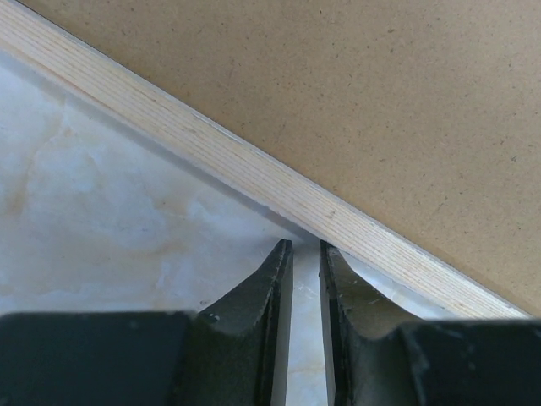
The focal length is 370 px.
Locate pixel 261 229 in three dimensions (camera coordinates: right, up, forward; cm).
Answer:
(-0.3, -1.1, 15.1)

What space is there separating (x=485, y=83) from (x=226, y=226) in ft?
0.366

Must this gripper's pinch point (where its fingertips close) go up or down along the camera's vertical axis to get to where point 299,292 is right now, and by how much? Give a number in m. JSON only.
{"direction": "down", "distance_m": 0.019}

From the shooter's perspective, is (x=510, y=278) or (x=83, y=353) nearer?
(x=83, y=353)

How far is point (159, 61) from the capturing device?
12.9cm

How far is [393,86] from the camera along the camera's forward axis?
126 millimetres

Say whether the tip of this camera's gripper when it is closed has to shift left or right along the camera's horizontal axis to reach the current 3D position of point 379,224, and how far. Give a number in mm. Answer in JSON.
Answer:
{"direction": "right", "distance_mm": 28}

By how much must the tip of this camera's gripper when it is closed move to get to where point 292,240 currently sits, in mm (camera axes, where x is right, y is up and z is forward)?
(-6, 4, 2)

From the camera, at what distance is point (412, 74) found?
0.124 m

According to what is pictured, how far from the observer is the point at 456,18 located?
0.119 m

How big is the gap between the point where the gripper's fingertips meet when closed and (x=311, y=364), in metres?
0.058

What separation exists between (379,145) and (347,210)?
2.7 cm

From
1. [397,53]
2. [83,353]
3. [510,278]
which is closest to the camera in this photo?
[83,353]

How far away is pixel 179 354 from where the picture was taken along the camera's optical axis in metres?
0.032

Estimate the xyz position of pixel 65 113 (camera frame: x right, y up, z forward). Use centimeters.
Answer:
(-7.4, 3.2, 14.0)

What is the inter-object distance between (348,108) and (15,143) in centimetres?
12.3

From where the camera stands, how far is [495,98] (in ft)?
0.409

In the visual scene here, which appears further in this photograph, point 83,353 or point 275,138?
point 275,138

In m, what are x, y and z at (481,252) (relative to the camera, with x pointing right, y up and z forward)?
(0.088, -0.021, 0.143)

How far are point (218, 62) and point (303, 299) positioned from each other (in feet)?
0.330

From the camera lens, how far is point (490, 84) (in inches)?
4.86

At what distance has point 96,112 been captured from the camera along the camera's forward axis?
0.138m

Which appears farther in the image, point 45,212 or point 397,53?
point 45,212

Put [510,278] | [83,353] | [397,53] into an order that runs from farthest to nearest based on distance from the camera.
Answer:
[510,278]
[397,53]
[83,353]

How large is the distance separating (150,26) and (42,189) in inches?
2.94

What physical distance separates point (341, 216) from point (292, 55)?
0.060 meters

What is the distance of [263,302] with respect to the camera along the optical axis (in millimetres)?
85
